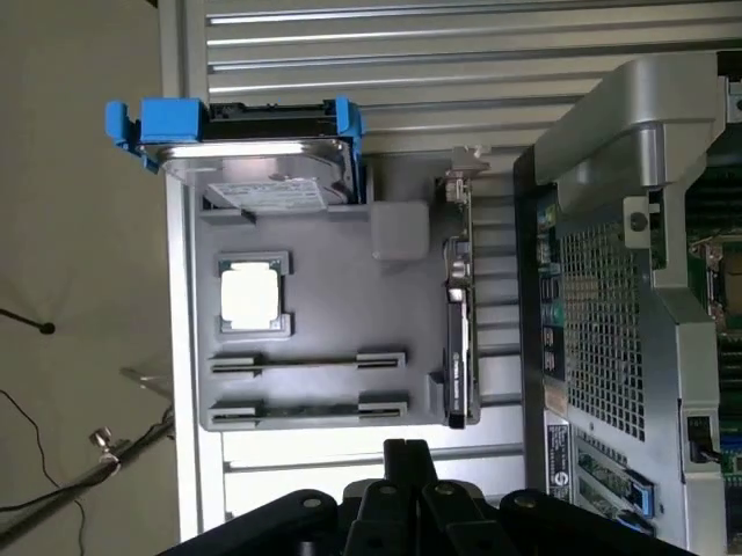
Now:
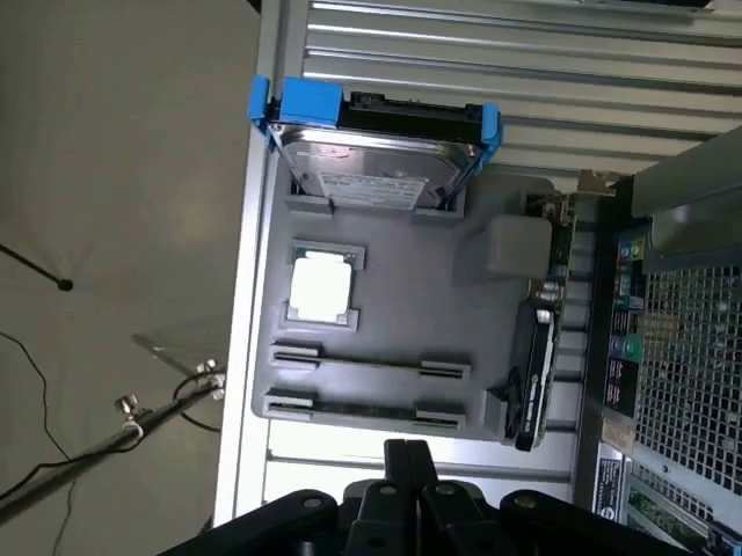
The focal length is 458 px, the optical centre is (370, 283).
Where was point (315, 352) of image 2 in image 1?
[252, 360]
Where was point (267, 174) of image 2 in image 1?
[187, 193]
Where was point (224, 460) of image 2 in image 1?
[182, 479]
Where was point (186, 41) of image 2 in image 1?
[132, 70]
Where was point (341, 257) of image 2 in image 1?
[266, 264]
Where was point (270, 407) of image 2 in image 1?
[215, 420]
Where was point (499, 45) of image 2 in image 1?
[396, 35]
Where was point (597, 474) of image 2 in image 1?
[546, 441]
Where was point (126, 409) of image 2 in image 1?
[102, 442]
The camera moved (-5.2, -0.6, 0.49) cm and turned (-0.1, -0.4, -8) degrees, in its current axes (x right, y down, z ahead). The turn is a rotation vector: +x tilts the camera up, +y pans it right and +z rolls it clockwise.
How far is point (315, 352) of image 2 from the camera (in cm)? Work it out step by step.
In image 1: (252, 360)
Lens distortion: small
Without the rotation = (252, 360) rotated by (0.1, 0.4, 8) degrees = (246, 342)
Disparity in x = 246 - 315 = -69 px
Pixels from centre = 246 - 370 = -124 px
Depth = (focal length * move right - pixels from centre * move ahead) / disparity = (458 * (-5.2) - (-124) * 0.49) / (-69) = (-2381.6 - (-60.76)) / (-69) = -2320.84 / (-69) = 33.6 cm
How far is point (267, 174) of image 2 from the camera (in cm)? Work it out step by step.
In image 1: (187, 193)
Lens distortion: small
Without the rotation = (187, 193) rotated by (0.1, 0.4, 8) degrees = (205, 168)
Disparity in x = 205 - 267 = -62 px
Pixels from centre = 205 - 370 = -165 px
Depth = (focal length * move right - pixels from centre * move ahead) / disparity = (458 * (-5.2) - (-165) * 0.49) / (-62) = (-2381.6 - (-80.85)) / (-62) = -2300.75 / (-62) = 37.1 cm
